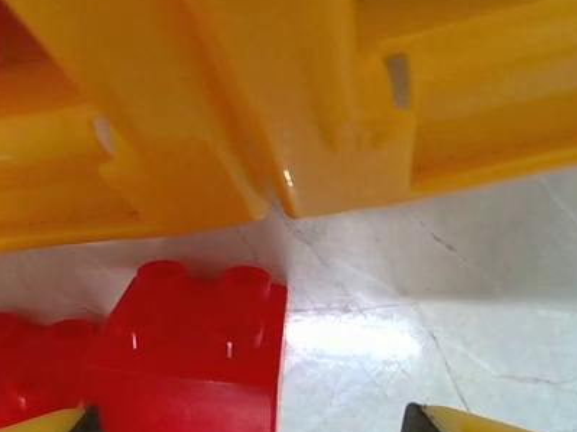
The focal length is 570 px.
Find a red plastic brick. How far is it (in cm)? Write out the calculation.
Position in the image: (182, 366)
Edges: (86, 359), (279, 373)
Apparent size = √((279 - 86)² + (373 - 359)²) = 194 px
Physical size ≈ 3.2 cm
Distance = focal length × physical size / apparent size = 570 × 3.2 / 194 = 9.4 cm
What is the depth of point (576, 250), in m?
0.105
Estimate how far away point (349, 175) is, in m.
0.064
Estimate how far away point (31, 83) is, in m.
0.072
